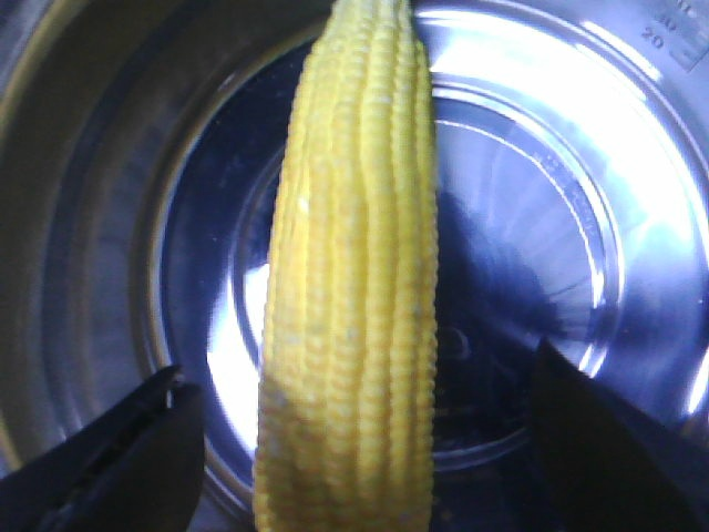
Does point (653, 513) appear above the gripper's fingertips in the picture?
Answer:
no
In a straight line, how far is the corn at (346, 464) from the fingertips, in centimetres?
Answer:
1.3 cm
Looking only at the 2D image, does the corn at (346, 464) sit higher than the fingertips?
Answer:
no
